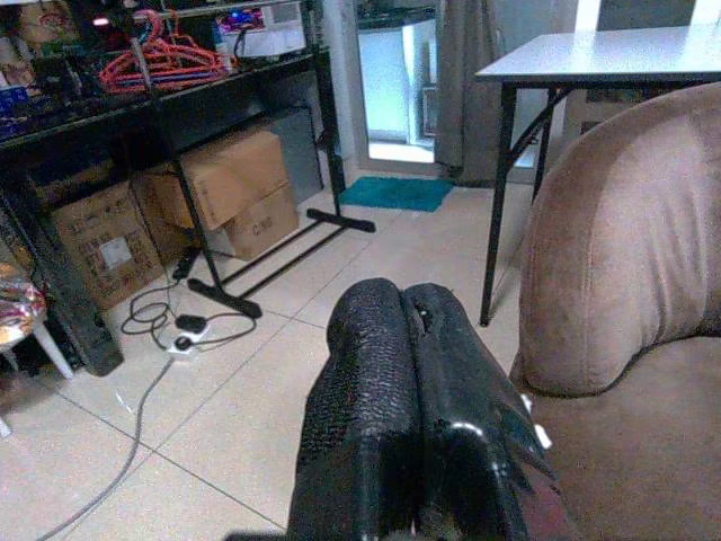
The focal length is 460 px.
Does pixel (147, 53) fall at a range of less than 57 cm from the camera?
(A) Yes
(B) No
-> B
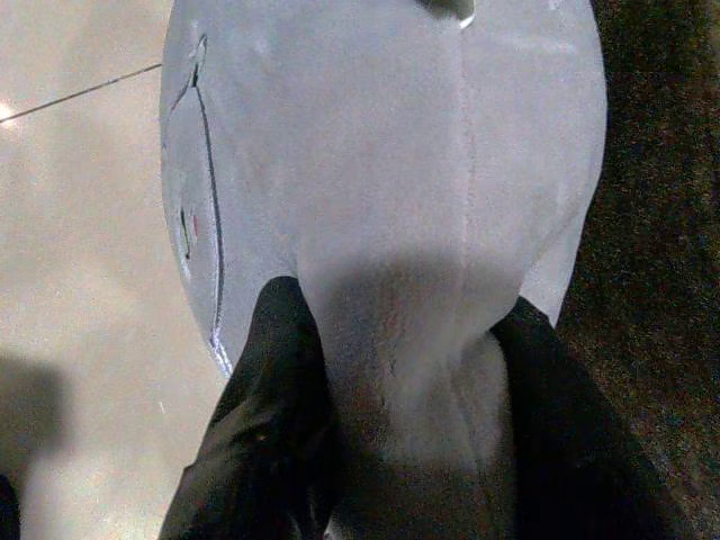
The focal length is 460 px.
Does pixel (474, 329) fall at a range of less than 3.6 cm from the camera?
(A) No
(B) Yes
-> A
